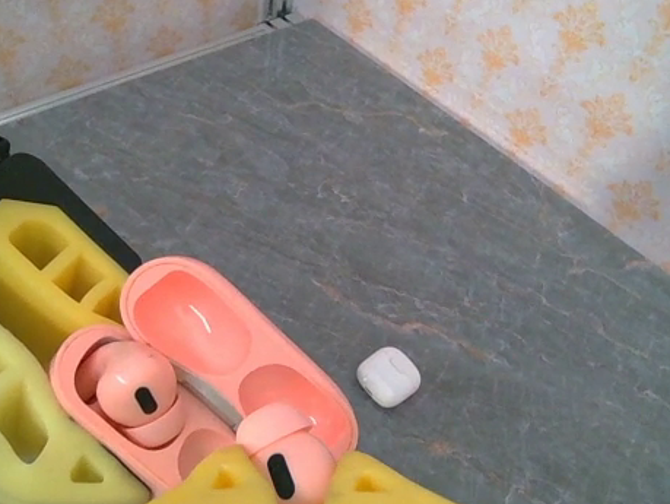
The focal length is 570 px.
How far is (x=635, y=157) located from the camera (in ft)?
1.981

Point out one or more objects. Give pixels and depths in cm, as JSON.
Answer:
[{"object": "grey table", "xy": [521, 205], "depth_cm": 64.8}]

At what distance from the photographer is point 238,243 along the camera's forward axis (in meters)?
0.549

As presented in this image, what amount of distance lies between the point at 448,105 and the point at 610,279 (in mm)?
297

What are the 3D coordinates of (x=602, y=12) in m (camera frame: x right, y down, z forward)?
(0.257, -0.231, 0.568)

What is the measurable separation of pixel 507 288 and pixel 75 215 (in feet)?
1.625

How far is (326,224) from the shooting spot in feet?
1.912

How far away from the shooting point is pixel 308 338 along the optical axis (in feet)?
1.618

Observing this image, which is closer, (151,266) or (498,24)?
(151,266)

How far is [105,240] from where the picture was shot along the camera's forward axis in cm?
13.2

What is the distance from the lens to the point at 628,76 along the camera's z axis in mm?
576

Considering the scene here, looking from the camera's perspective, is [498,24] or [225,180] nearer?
[225,180]

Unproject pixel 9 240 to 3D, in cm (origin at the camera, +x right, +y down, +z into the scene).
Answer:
(-6.8, -0.2, 11.5)

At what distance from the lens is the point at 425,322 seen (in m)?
0.525

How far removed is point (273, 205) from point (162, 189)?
0.376 feet

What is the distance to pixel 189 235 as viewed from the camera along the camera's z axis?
1.788 feet

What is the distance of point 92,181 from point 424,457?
1.353 feet

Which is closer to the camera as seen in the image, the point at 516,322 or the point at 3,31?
the point at 516,322
